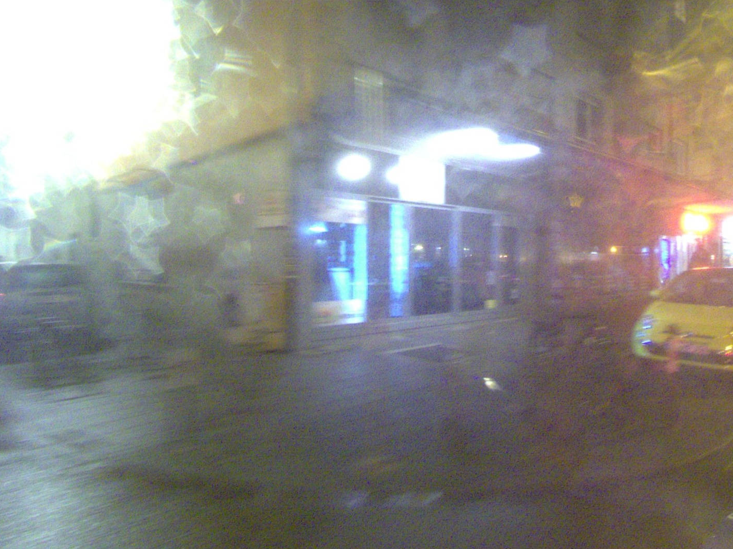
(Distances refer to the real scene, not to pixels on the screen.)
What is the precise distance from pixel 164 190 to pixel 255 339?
5305 mm

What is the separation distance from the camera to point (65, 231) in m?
23.8

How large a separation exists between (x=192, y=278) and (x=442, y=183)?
18.5 ft

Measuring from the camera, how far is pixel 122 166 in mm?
13776

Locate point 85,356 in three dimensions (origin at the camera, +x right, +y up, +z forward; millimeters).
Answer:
(-4248, -1197, 7510)

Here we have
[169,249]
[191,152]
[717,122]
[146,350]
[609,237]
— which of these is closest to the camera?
[146,350]

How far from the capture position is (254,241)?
355 inches

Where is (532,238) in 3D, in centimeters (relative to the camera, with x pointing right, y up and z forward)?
(413, 88, 1319)

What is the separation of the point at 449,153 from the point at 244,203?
13.9 feet

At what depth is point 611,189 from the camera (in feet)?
53.0

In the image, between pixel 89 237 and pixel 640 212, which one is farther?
pixel 89 237

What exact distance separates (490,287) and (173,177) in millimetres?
8500

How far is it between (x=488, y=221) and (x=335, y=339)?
22.5 ft

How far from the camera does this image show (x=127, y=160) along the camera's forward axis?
13535 millimetres

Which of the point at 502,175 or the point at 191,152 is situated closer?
the point at 191,152

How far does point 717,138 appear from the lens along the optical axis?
22.6 meters

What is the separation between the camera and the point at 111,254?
14.9m

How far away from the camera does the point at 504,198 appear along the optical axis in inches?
482

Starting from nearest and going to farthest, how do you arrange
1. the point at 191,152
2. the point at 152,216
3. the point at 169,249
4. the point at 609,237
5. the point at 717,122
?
1. the point at 191,152
2. the point at 169,249
3. the point at 152,216
4. the point at 609,237
5. the point at 717,122

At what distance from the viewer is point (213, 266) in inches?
399

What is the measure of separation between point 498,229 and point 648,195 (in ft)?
29.1

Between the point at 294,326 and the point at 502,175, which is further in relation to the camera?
the point at 502,175

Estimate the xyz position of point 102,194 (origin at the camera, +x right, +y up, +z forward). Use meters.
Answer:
(-8.19, 2.37, 15.40)
